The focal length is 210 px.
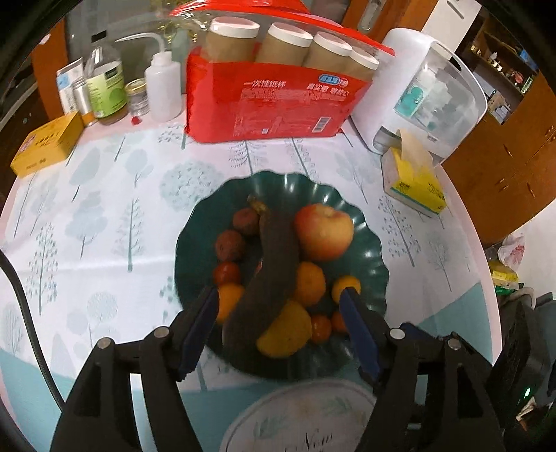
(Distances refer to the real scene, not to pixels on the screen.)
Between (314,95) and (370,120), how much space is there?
0.158 metres

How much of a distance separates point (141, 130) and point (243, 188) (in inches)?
9.34

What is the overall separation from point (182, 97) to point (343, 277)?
1.371 ft

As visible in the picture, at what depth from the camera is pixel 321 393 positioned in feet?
0.600

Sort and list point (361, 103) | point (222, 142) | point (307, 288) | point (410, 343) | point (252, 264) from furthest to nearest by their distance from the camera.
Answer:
point (361, 103) > point (222, 142) > point (252, 264) > point (307, 288) > point (410, 343)

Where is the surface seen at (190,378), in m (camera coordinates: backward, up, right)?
(-0.163, -0.140, -0.085)

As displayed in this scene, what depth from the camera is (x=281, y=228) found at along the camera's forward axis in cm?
19.9

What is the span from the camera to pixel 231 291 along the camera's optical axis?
17.7 centimetres

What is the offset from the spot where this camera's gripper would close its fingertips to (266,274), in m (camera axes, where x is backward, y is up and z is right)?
(-0.034, 0.004, -0.008)

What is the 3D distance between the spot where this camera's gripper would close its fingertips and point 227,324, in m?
0.043

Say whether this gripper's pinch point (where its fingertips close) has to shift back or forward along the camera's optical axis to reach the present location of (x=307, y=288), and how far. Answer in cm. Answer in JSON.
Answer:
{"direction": "forward", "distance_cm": 6.1}

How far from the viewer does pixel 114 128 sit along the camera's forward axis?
275 millimetres

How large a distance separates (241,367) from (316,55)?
361mm

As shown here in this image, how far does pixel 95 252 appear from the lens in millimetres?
187

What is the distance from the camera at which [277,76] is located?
0.207 meters

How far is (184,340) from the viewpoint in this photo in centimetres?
7.0

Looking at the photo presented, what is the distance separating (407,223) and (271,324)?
0.995 feet

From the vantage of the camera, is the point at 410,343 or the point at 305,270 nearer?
the point at 410,343

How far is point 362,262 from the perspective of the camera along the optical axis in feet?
0.829

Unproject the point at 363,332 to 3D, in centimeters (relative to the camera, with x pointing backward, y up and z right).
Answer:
(-7.9, -4.1, 3.7)

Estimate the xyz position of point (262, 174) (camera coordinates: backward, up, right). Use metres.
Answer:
(-0.256, 0.076, -0.017)

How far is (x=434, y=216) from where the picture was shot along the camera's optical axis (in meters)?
0.362

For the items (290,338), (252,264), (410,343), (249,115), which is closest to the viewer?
(410,343)

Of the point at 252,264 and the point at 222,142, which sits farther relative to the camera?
the point at 222,142

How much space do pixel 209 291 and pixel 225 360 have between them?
0.098 meters

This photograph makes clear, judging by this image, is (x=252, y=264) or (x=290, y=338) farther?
(x=252, y=264)

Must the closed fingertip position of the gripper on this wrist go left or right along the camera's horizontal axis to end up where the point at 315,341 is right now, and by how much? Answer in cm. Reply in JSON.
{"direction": "right", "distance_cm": 3.8}
